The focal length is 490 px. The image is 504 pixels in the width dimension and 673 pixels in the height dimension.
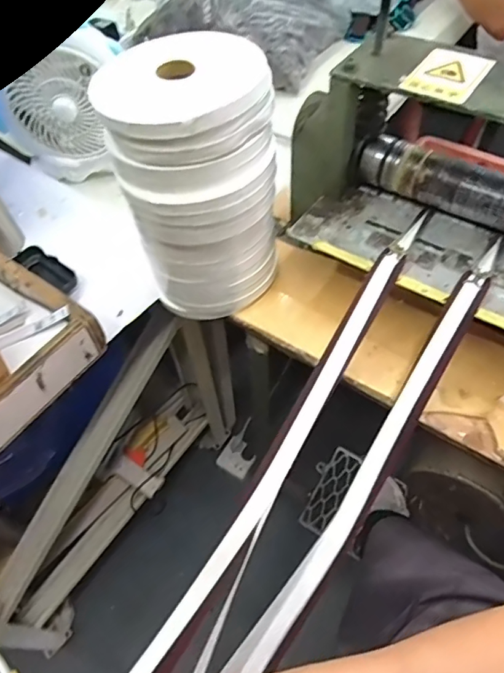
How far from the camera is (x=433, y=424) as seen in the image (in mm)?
536

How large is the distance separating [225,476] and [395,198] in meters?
0.955

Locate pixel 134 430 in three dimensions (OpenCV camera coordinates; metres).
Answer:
(-0.273, 0.219, 1.133)

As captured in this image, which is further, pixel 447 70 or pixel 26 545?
pixel 26 545

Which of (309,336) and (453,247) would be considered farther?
(309,336)

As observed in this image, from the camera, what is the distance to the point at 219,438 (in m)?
1.294

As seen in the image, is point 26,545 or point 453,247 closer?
point 453,247

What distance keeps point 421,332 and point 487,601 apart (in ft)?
0.966

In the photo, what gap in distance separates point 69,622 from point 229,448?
0.548 meters

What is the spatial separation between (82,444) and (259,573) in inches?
21.25

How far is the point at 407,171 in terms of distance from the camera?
1.882ft

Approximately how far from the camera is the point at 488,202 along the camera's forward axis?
1.754 feet

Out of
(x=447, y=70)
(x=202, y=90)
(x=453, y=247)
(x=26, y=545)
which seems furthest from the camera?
(x=26, y=545)

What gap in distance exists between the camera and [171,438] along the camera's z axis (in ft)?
3.672

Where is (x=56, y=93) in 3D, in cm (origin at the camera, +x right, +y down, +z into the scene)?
(-31.5, -39.0, 78.2)

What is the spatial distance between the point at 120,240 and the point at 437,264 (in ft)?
1.518

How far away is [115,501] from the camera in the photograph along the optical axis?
3.459ft

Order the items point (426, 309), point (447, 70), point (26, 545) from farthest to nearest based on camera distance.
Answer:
point (26, 545), point (426, 309), point (447, 70)

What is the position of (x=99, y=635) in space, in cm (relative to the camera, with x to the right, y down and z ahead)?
(-35.5, 69.3, 112.9)

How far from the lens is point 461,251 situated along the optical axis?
549 millimetres

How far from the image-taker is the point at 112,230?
764 millimetres

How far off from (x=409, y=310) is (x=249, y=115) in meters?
0.315

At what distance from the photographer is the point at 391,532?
66.6 cm
